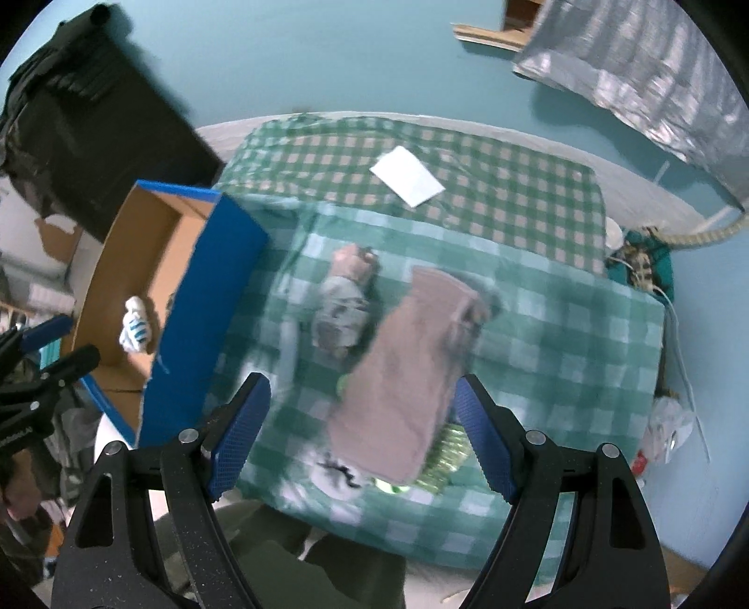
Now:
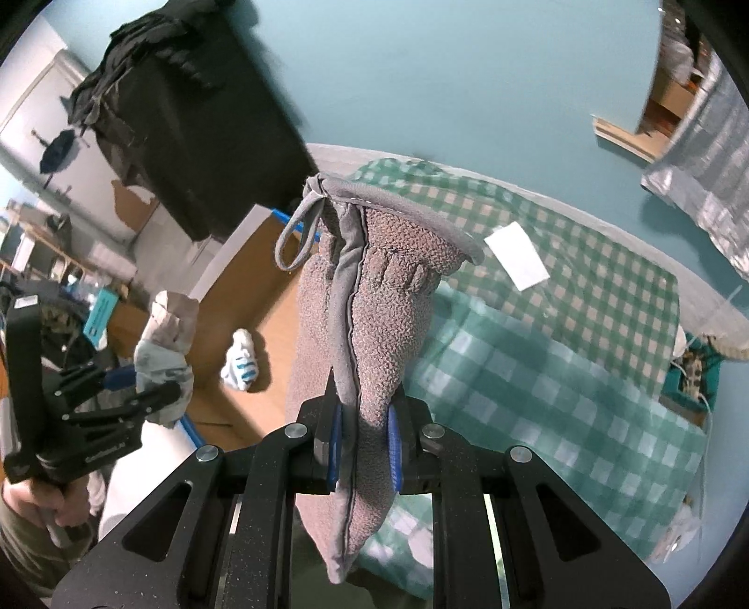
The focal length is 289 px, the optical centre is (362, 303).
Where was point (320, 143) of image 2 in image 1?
[209, 124]
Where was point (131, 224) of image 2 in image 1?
[61, 257]
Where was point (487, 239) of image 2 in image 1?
[373, 168]
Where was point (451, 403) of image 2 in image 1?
[313, 308]
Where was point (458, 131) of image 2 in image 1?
[326, 75]
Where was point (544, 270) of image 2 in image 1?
[438, 183]
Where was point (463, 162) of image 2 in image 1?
[342, 104]
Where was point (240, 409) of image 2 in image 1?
[144, 371]
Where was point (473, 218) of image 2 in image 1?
[357, 154]
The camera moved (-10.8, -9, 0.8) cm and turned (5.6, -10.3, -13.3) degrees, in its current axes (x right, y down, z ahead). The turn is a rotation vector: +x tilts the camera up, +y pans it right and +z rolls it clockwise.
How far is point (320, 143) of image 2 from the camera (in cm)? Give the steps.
Same point in image 1: (209, 124)
Lens distortion: too large to triangulate
Depth by eye: about 102.0 cm
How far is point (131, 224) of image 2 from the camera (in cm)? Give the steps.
Same point in image 1: (61, 257)
Lens distortion: too large to triangulate
Depth by eye: about 203.8 cm
